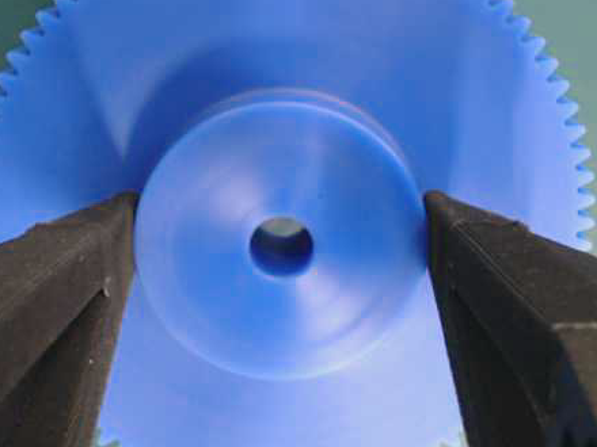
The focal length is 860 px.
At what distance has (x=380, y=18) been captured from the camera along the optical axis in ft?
0.546

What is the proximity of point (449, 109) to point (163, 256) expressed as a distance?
6.3 cm

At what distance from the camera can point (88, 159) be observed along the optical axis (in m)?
0.171

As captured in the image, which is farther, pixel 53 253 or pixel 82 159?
pixel 82 159

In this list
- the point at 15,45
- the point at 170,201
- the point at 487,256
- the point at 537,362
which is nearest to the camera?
the point at 537,362

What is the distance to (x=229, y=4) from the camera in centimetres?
16.5

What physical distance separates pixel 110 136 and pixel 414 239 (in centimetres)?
6.3

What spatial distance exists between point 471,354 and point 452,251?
17mm

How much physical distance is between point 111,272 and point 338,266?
4.2 cm

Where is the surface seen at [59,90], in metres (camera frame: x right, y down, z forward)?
(-0.047, -0.026, 0.168)

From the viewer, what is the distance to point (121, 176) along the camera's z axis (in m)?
0.172

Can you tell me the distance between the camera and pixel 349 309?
0.549ft

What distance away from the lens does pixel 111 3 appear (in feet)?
0.538

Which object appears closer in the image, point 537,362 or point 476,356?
point 537,362

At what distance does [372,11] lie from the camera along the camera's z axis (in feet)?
0.545

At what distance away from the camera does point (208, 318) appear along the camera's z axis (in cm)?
16.7

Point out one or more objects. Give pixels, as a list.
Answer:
- small gear [281,248]

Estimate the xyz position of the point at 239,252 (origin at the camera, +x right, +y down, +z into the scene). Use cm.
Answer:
(-1.1, 0.6, 16.4)
